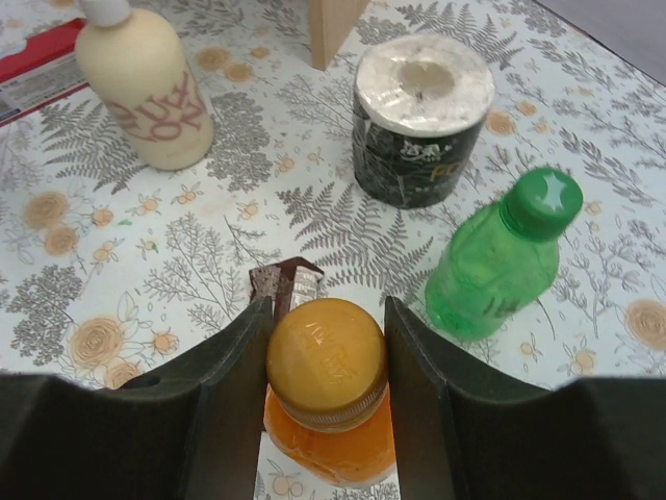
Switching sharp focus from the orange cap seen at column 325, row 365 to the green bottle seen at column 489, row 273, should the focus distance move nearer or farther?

Farther

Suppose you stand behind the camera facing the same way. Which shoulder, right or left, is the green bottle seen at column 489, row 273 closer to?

Right

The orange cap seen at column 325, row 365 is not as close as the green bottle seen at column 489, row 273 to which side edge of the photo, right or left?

Right

